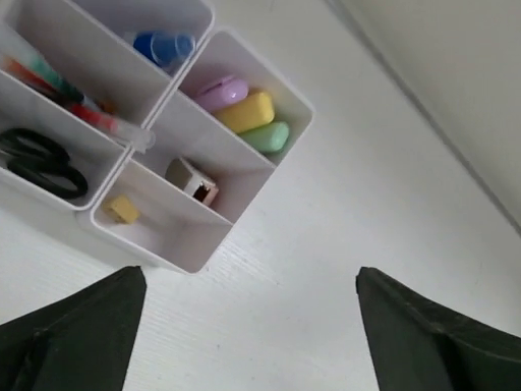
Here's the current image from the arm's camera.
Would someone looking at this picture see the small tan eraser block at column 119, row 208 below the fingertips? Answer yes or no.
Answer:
no
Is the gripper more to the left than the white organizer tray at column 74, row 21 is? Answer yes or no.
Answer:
no
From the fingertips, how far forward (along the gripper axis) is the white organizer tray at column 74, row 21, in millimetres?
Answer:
164
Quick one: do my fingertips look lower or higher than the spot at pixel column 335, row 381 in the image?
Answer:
higher
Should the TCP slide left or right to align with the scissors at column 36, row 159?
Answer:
left
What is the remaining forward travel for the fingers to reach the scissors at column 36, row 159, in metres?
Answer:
0.130
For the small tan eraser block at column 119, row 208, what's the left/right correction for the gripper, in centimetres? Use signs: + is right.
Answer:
-11.0
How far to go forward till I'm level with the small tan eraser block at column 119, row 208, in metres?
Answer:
0.132
